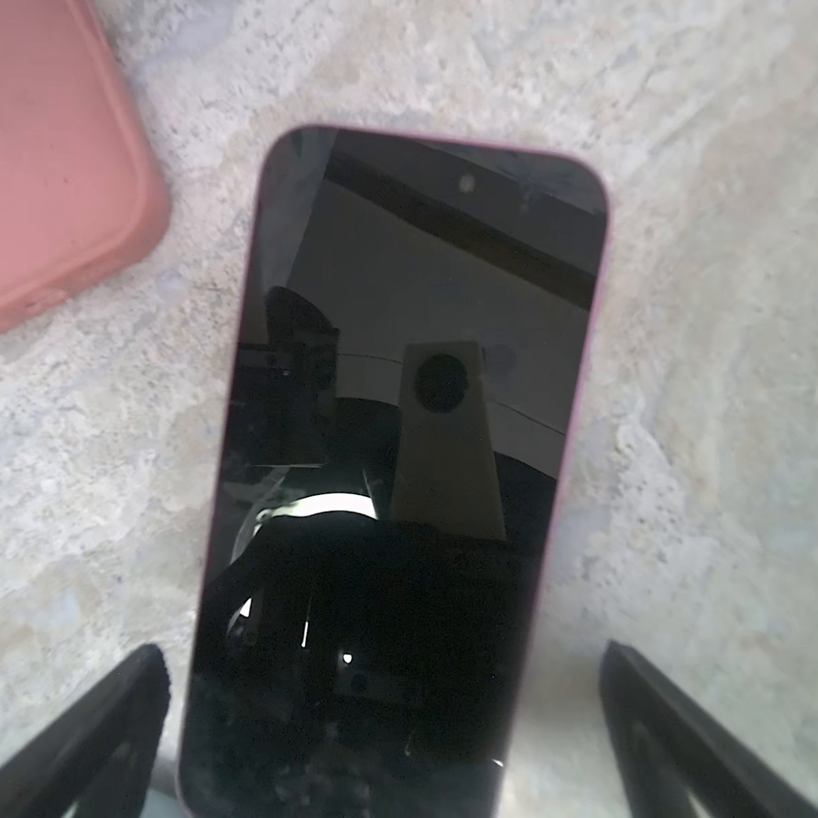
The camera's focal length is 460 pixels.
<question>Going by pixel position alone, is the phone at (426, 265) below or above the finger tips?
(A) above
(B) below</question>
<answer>(A) above</answer>
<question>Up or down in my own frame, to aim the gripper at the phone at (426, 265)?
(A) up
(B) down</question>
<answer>(A) up</answer>
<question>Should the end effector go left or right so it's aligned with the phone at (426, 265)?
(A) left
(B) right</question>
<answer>(B) right</answer>
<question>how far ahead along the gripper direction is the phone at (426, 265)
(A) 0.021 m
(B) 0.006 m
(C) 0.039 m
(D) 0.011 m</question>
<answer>(C) 0.039 m</answer>
